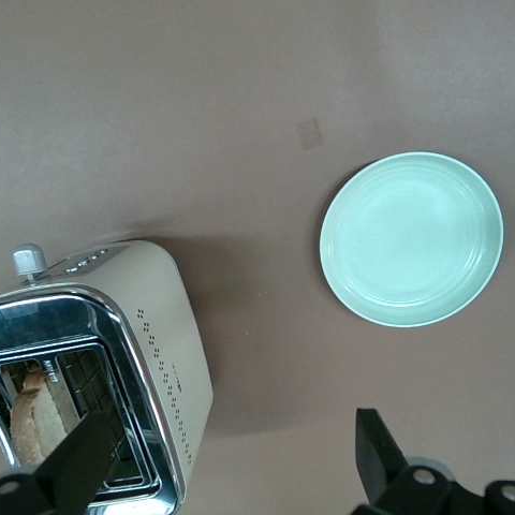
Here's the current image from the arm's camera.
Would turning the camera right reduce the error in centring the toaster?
no
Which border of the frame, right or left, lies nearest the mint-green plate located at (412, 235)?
right
